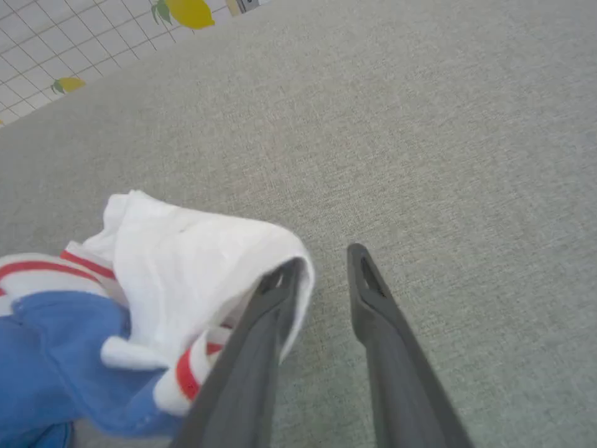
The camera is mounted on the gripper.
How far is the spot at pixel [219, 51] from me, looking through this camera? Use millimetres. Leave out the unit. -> 246
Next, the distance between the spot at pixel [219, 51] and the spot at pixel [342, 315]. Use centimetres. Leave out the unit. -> 23.0
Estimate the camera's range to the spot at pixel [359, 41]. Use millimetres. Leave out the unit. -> 205
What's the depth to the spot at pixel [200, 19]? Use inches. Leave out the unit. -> 26.9
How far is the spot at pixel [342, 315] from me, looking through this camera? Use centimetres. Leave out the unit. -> 12.1
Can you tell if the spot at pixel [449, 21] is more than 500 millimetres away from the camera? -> No
